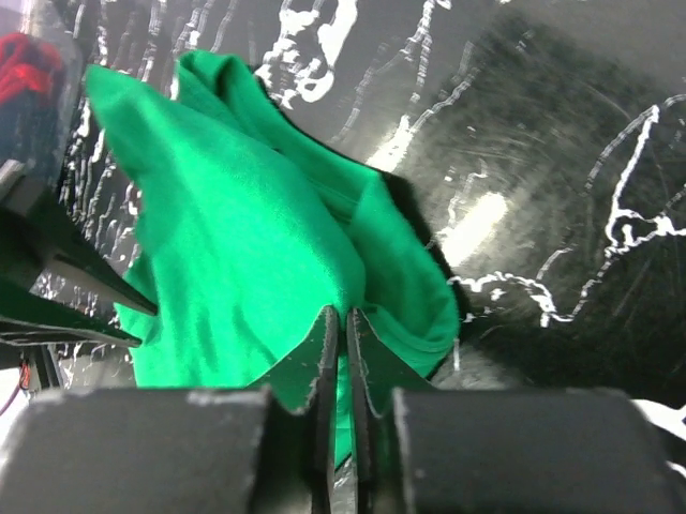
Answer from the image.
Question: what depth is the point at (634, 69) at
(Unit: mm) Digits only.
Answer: 117

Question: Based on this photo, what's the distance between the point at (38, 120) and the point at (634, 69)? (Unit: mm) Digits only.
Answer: 565

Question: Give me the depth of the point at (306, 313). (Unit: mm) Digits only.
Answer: 181

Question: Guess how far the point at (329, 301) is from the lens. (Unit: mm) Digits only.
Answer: 163

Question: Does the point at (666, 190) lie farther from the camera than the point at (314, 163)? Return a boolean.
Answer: false

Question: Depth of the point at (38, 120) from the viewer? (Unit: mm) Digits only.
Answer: 468

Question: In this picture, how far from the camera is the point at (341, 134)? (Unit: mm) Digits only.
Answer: 192

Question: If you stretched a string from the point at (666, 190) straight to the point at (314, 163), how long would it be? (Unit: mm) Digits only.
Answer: 137

